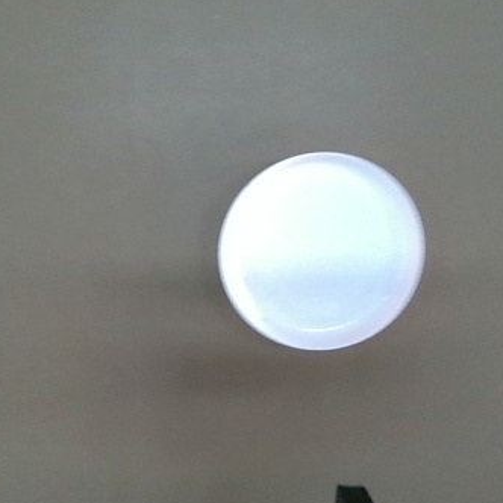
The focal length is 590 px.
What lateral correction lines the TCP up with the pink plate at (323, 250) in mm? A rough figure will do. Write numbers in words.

Right one hundred twenty-five millimetres.

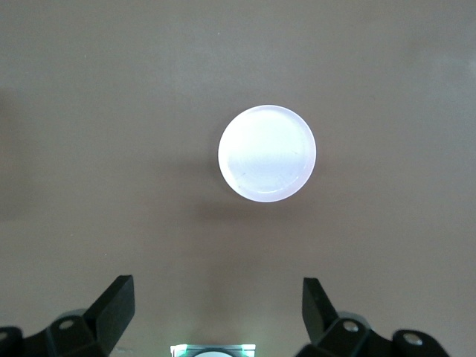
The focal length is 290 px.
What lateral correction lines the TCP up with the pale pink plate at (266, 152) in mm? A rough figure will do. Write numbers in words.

Right sixty-six millimetres.

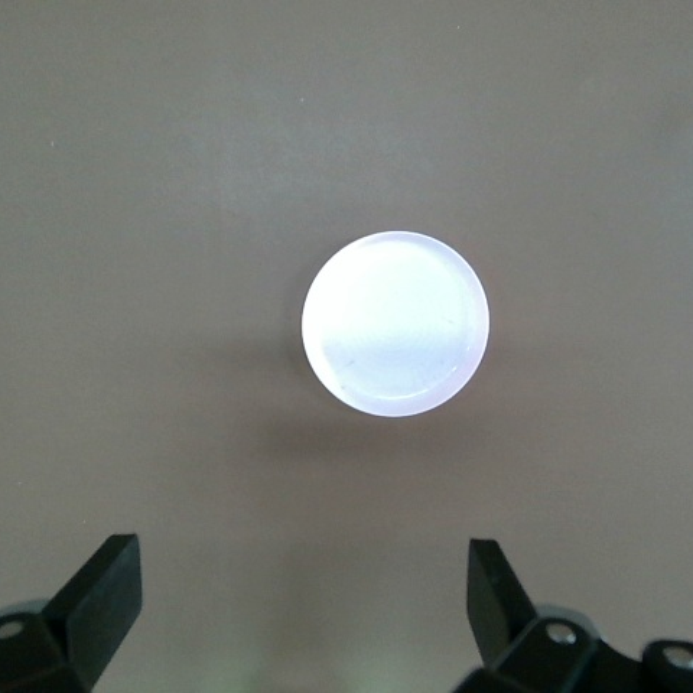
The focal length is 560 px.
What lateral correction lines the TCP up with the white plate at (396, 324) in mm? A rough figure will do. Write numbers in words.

Right sixty-six millimetres.

